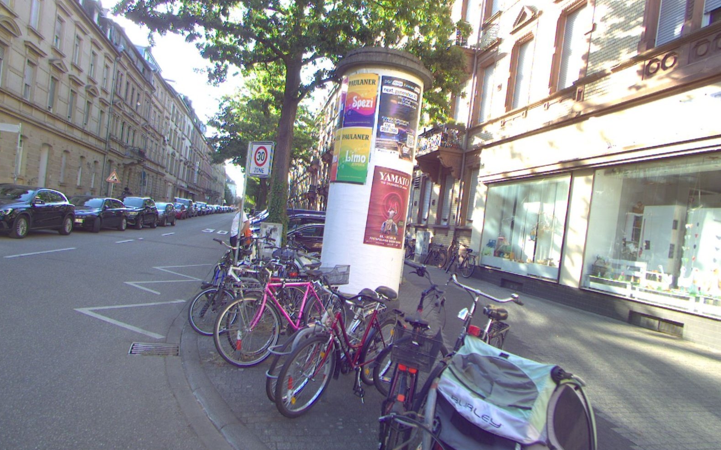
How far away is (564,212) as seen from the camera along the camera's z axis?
12.1 m

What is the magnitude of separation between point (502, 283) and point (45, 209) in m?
14.2

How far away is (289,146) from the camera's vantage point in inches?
501

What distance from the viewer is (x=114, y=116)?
37753mm

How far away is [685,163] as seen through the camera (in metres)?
9.37

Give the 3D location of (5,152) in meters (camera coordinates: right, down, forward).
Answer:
(-17.68, -3.48, 22.46)

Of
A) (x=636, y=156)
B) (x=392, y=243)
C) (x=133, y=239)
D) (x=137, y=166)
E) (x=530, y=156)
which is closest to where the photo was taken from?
(x=392, y=243)

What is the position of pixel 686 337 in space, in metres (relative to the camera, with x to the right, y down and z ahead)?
(5.69, 1.88, 7.79)

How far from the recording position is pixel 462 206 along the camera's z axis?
56.9 ft

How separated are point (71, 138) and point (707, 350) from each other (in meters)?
34.1

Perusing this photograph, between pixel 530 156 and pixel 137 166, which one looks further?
pixel 137 166

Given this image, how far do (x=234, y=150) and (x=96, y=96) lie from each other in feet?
35.4

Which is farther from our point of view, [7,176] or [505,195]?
[7,176]

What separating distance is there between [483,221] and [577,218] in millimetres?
4400

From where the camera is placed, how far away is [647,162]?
9010 millimetres

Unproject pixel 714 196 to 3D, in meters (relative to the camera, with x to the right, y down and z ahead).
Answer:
(9.00, -0.68, 11.46)

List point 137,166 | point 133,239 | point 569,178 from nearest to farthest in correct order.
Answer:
point 569,178 → point 133,239 → point 137,166

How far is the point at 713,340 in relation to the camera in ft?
24.2

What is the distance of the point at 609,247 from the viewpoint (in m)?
10.6

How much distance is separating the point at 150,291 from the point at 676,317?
946 cm

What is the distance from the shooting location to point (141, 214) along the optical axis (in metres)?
22.9

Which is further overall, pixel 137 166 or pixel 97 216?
pixel 137 166

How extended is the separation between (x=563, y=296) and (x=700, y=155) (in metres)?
4.23
